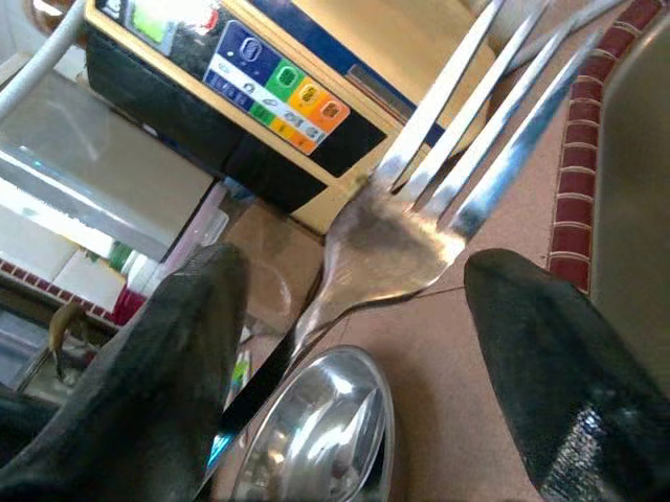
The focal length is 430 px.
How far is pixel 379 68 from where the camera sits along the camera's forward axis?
269 mm

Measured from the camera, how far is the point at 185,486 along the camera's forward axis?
0.222 ft

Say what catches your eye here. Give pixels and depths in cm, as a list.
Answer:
- steel fork (399, 235): 10.6 cm

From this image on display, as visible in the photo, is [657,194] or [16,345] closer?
[657,194]

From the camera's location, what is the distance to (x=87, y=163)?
15.56 inches

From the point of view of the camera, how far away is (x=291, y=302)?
42.1 cm

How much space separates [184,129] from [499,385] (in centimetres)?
37.6

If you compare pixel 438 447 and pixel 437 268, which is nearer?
pixel 437 268

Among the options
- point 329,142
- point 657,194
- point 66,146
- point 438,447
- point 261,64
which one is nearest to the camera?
point 438,447

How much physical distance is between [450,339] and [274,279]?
0.718ft

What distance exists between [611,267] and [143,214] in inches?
14.93

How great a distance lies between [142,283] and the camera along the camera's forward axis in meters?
0.514

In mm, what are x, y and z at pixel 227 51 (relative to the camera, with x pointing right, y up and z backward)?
(-74, 138, -294)

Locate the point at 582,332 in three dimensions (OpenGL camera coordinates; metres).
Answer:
(0.039, -0.013, -0.064)

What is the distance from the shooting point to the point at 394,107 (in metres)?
0.287

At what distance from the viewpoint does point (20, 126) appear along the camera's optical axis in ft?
1.257

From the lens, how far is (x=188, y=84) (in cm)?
33.4

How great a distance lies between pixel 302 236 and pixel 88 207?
21.2 cm
